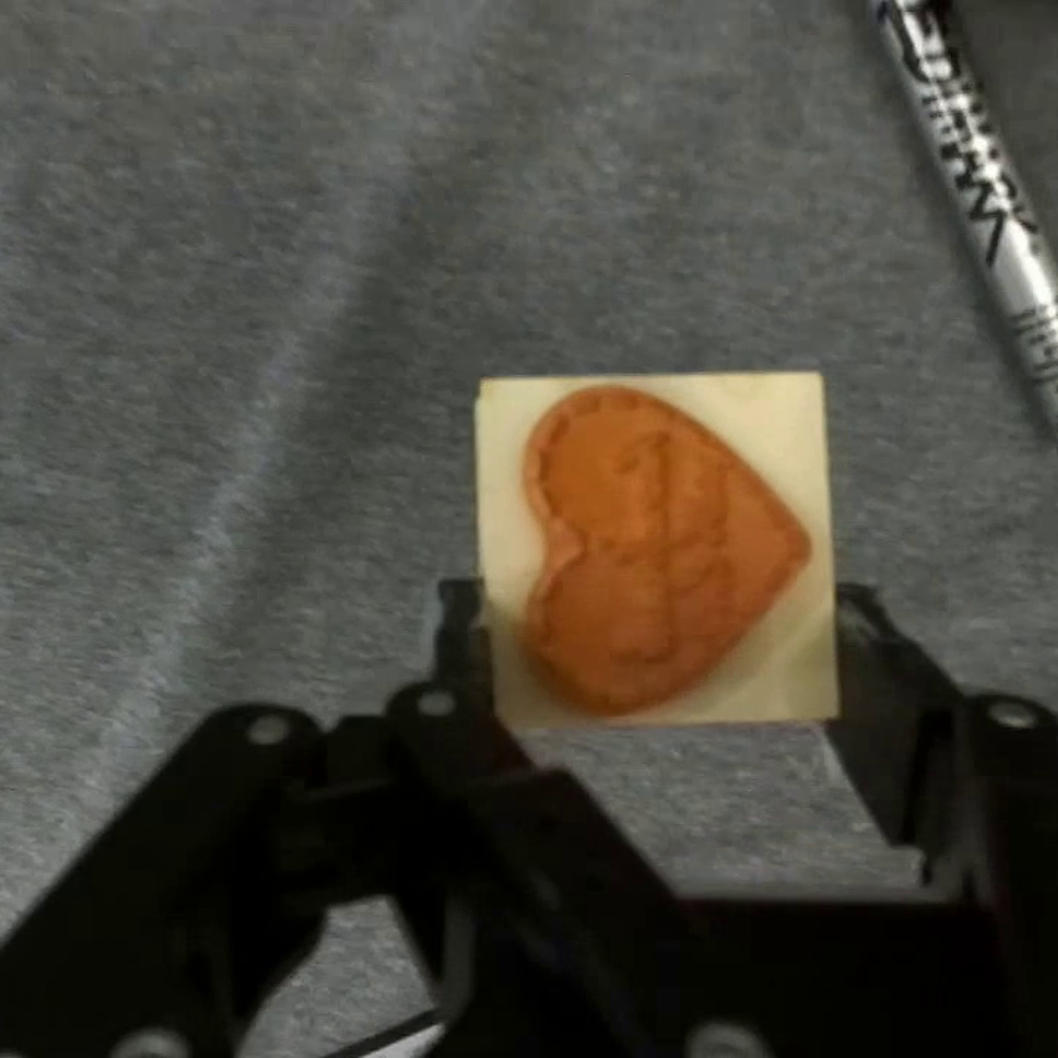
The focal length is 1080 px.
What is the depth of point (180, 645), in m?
0.280
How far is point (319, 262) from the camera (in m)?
0.251
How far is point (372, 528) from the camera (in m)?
0.267
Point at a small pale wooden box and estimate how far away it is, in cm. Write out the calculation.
Location: (772, 681)
Edges: (480, 554), (832, 545)
Size in pixels = sqrt((832 - 480)**2 + (554 - 545)**2) = 352 px
Actual size ~ 5.1 cm
Depth = focal length * actual size / size in pixels = 1080 * 5.1 / 352 = 15.6 cm
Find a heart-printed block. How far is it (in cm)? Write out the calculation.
Location: (681, 548)
Edges: (528, 653), (722, 441)
Size in pixels = sqrt((722 - 528)**2 + (653 - 441)**2) = 287 px
Actual size ~ 4.0 cm
Depth = focal length * actual size / size in pixels = 1080 * 4.0 / 287 = 15.1 cm
